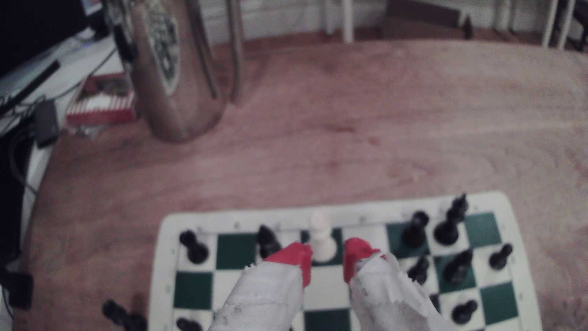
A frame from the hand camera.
[INFO] 3D distance between the spot at column 40, row 84 and the spot at column 445, row 134 (centimeters): 75
[INFO] direct distance the spot at column 157, row 293–the spot at column 503, row 116 (centimeters): 43
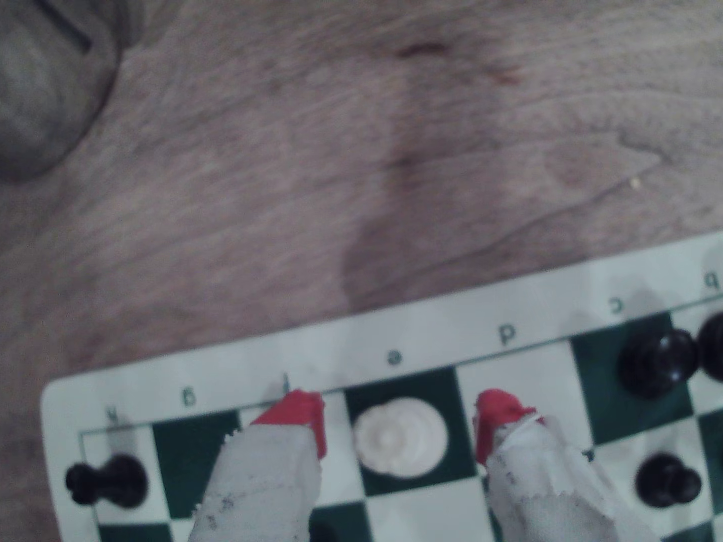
[INFO] 3D distance between the spot at column 627, row 184 and the spot at column 71, row 111 (centimeters): 23
[INFO] direct distance the spot at column 619, row 223–the spot at column 49, row 364 (centimeters): 23
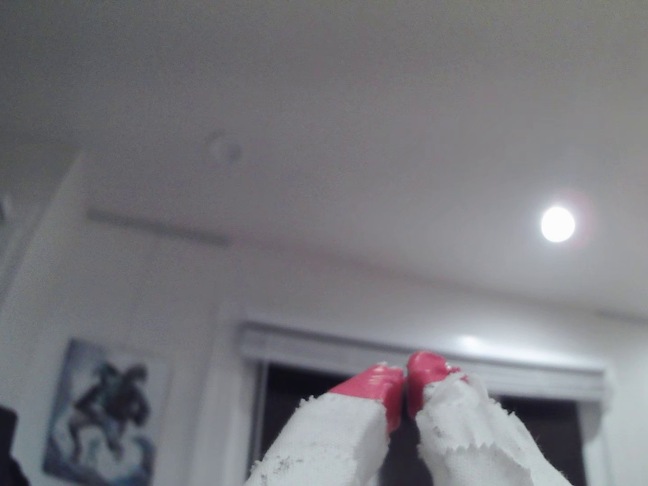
[INFO] 3D distance between the spot at column 474, row 184 and the spot at column 41, row 432 (centimeters): 241
[INFO] direct distance the spot at column 366, row 177–the spot at column 436, row 277 (centimeters): 77
